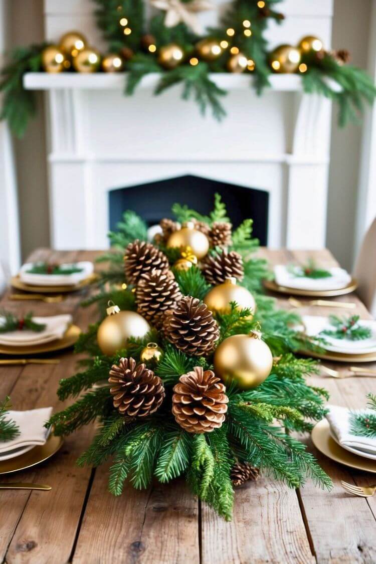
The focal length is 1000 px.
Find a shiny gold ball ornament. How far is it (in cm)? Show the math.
Position in the image: (243, 360)
Endpoints: (213, 364), (272, 356)
Apparent span = √((272 - 213)² + (364 - 356)²) = 60 px
True span ≈ 11.1 cm
Distance from the camera = focal length × true span / apparent span = 1000 × 11.1 / 60 = 185.0 cm
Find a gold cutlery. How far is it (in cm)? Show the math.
Position in the image: (321, 303)
Endpoints: (289, 302), (356, 305)
Apparent span = √((356 - 289)² + (305 - 302)²) = 67 px
True span ≈ 18.3 cm
Distance from the camera = focal length × true span / apparent span = 1000 × 18.3 / 67 = 273.1 cm
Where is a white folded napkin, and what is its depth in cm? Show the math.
Position in the image: (312, 283)
Endpoints: (275, 277), (350, 280)
Apparent span = √((350 - 275)² + (280 - 277)²) = 75 px
True span ≈ 21.3 cm
Distance from the camera = focal length × true span / apparent span = 1000 × 21.3 / 75 = 284.0 cm
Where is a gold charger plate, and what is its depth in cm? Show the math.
Position in the image: (311, 293)
Endpoints: (265, 287), (355, 289)
Apparent span = √((355 - 265)² + (289 - 287)²) = 90 px
True span ≈ 25.3 cm
Distance from the camera = focal length × true span / apparent span = 1000 × 25.3 / 90 = 281.1 cm
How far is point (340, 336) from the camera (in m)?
2.394
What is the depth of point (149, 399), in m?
1.811
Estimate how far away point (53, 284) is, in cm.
286.6
